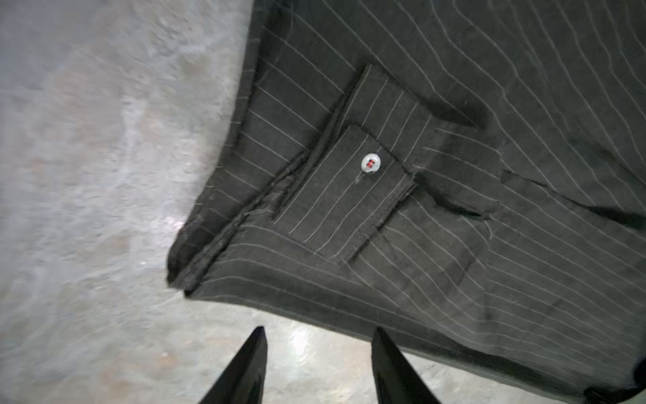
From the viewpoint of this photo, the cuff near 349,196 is 0.15m away.
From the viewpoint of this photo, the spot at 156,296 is 0.16m away.
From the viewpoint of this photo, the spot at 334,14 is 0.12m away.
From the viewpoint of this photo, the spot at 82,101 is 0.11m away.
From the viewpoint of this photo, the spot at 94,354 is 0.16m away.
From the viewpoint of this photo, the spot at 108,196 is 0.13m away.
